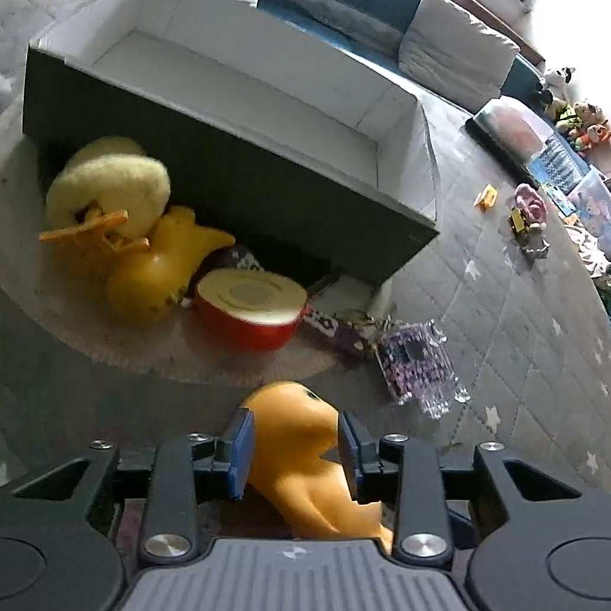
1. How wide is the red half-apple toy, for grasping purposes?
5.3 cm
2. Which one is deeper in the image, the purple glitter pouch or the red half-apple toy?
the purple glitter pouch
